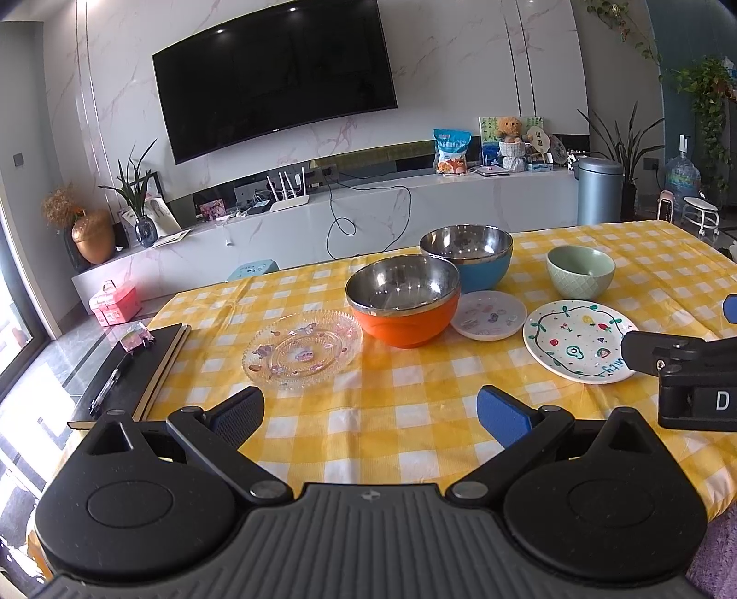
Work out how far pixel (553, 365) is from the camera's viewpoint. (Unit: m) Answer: approx. 0.29m
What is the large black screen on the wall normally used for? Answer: Watching shows and videos
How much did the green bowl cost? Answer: I can't tell its price from the photo.
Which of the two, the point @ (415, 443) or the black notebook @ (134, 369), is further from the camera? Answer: the black notebook
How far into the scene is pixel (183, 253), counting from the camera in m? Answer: approx. 1.62m
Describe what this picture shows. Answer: A gripper reaches over a yellow and white checked tablecloth set with bowls, plates and a notebook, in a room with a wall-mounted screen and potted plants.
